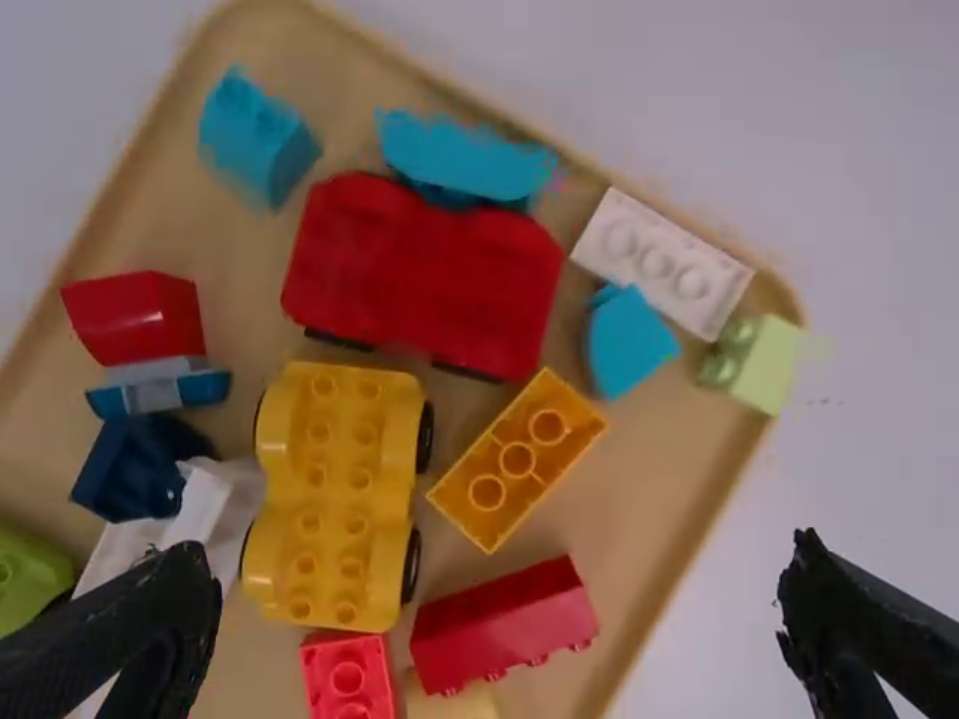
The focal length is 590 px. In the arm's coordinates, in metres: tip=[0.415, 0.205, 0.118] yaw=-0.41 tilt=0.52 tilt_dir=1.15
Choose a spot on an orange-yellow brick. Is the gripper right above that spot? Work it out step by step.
Orange-yellow brick: at (517, 460)
Going straight down, the gripper lands at: (493, 481)
Gap right in the picture ≈ 0.010 m
Gap up in the picture ≈ 0.008 m
Picture right, in the arm's axes = (cos(yaw), sin(yaw)) = (cos(-0.41), sin(-0.41)) = (0.917, -0.399)
Picture up, in the arm's axes = (-sin(yaw), cos(yaw)) = (0.399, 0.917)
Move = gap right · picture right + gap up · picture up = 0.010 · (0.917, -0.399) + 0.008 · (0.399, 0.917) = (0.012, 0.003) m
New position = tip + move = (0.415, 0.205) + (0.012, 0.003) = (0.427, 0.208) m
Distance to move = √(0.012² + 0.003²) = 0.012 m
Lined up (within 0.02 m)? 0.012 < 0.02, so yes
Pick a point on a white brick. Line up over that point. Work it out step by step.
White brick: at (661, 264)
Going straight down, the gripper lands at: (493, 481)
Gap right in the picture ≈ 0.067 m
Gap up in the picture ≈ 0.082 m
Picture right, in the arm's axes = (cos(yaw), sin(yaw)) = (cos(-0.41), sin(-0.41)) = (0.917, -0.399)
Picture up, in the arm's axes = (-sin(yaw), cos(yaw)) = (0.399, 0.917)
Move = gap right · picture right + gap up · picture up = 0.067 · (0.917, -0.399) + 0.082 · (0.399, 0.917) = (0.094, 0.048) m
New position = tip + move = (0.415, 0.205) + (0.094, 0.048) = (0.509, 0.253) m
Distance to move = √(0.094² + 0.048²) = 0.106 m
Lined up before the move (within 0.02 m)? 0.106 ≥ 0.02, so no
